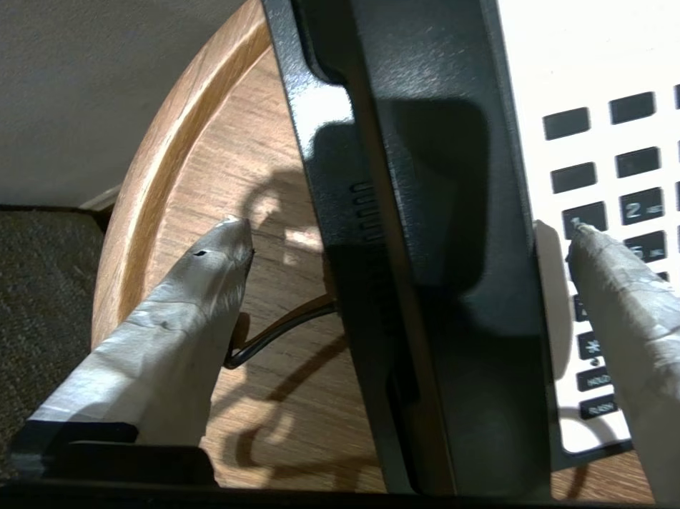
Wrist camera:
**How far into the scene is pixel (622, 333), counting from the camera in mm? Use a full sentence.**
The distance between the lens and pixel (622, 333) is 76 millimetres.

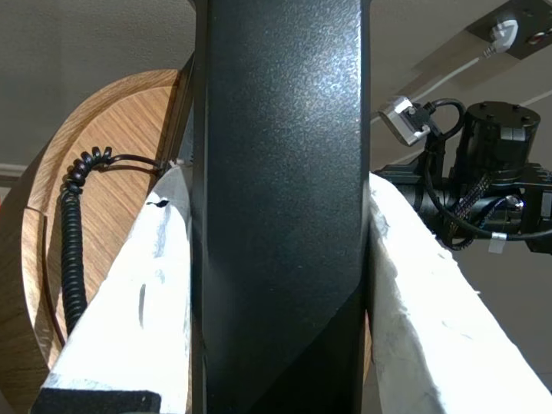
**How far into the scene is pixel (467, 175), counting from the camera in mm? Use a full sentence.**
The distance between the lens and pixel (467, 175) is 453 millimetres.

